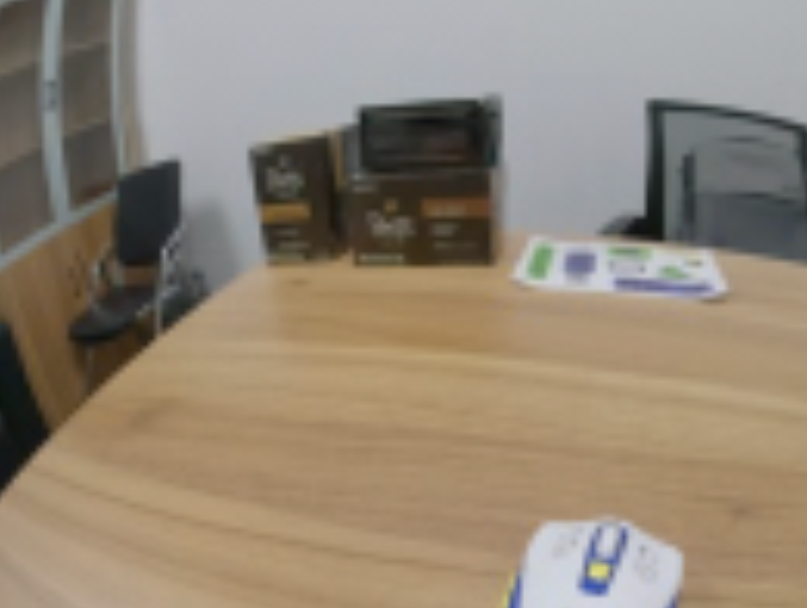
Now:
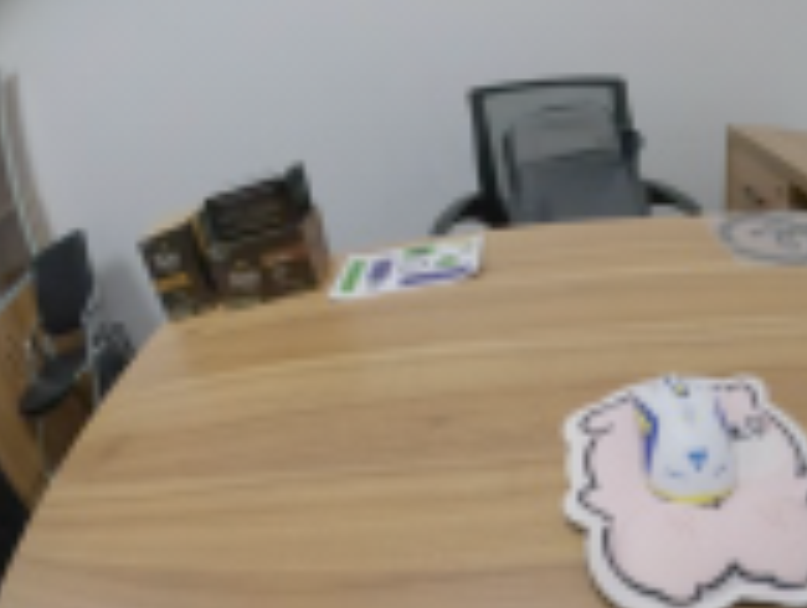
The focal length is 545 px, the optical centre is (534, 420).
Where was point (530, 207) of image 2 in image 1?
[705, 242]
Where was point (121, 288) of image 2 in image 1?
[209, 232]
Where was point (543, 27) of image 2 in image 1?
[726, 56]
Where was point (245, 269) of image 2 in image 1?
[394, 215]
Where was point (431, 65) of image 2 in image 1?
[601, 68]
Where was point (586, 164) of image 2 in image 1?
[770, 209]
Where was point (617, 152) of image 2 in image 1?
[803, 203]
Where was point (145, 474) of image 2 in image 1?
[187, 478]
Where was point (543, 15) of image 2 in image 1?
[728, 43]
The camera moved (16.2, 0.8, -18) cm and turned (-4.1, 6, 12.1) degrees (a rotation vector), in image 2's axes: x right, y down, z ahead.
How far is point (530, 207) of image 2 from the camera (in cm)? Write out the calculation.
Match in image 1: (705, 242)
Lens distortion: too large to triangulate
Depth by eye ≈ 123.4 cm
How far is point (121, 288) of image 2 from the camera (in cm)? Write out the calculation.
Match in image 1: (209, 232)
Lens distortion: too large to triangulate
Depth by eye ≈ 186.9 cm
